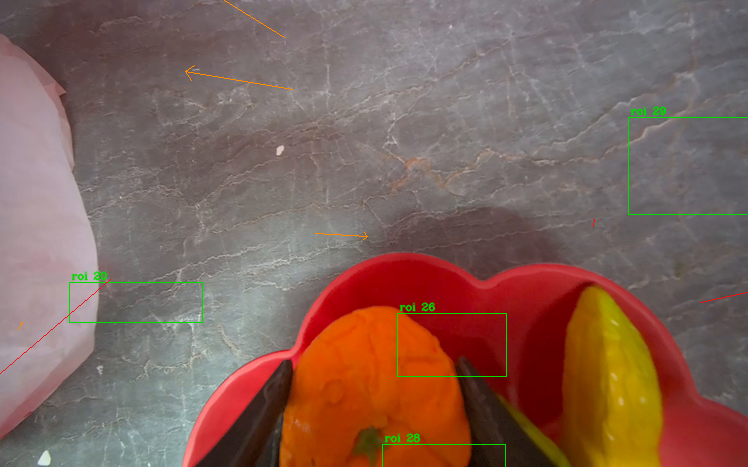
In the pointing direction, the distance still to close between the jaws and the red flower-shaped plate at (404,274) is 38 millimetres.
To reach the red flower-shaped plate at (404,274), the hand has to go right.
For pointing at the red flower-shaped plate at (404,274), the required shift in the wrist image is up.
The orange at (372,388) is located 23 millimetres from the end effector's fingertips.
